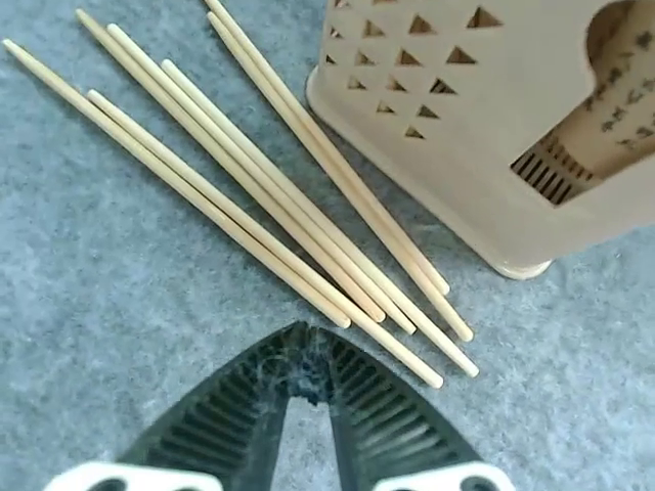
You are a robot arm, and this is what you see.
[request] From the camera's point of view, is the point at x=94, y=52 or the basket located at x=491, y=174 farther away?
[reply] The point at x=94, y=52, it's more distant.
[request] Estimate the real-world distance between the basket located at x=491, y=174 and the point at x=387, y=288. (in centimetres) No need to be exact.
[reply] Best guess: 6 cm.
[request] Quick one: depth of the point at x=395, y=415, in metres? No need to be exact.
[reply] I'd say 0.09 m.
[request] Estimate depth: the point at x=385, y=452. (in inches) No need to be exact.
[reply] It's 3 in away.
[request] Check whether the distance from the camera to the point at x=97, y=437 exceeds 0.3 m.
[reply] No
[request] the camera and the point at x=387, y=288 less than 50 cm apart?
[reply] Yes
